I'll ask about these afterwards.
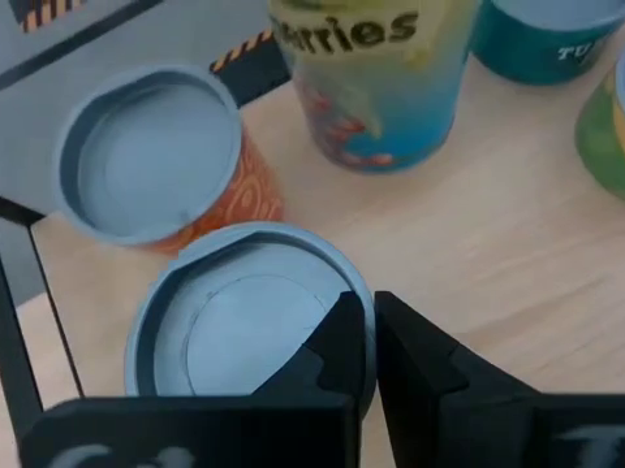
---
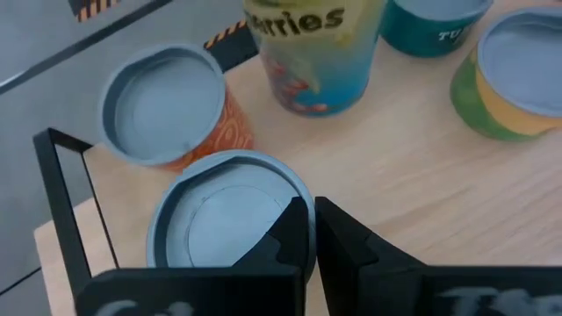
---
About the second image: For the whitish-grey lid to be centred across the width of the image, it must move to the right.
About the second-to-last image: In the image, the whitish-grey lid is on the left.
